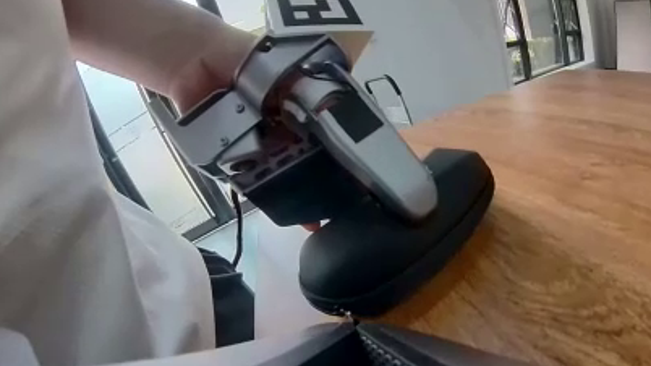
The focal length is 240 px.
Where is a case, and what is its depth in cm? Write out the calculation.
Location: (404, 229)
Opposite edges: (373, 197), (429, 279)
Apparent size = √((429 - 373)² + (279 - 197)²) = 99 px
True size ≈ 5.4 cm
Depth = focal length · true size / apparent size = 240 · 5.4 / 99 = 13.1 cm
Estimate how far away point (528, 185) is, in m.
0.200
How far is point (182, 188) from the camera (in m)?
2.230
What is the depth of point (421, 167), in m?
0.125
